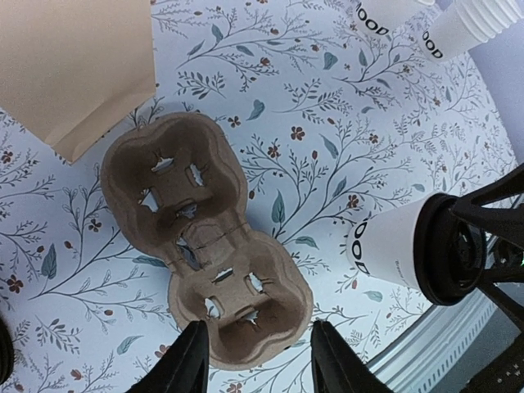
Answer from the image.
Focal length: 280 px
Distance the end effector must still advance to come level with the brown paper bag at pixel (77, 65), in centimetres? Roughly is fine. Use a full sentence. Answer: The fingertips would come level with the brown paper bag at pixel (77, 65) after a forward move of 9 cm.
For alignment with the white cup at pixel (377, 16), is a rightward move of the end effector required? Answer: Yes
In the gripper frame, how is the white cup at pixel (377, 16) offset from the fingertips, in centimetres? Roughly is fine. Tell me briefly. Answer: Go 16 cm right, 17 cm up and 33 cm forward.
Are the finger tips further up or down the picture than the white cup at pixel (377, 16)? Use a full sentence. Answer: The finger tips are further down in the picture.
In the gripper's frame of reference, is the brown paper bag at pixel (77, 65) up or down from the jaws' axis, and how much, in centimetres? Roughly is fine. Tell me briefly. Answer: The gripper should go 10 cm up.
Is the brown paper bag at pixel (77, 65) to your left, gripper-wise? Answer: Yes
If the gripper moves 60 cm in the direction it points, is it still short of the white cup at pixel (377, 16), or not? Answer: No
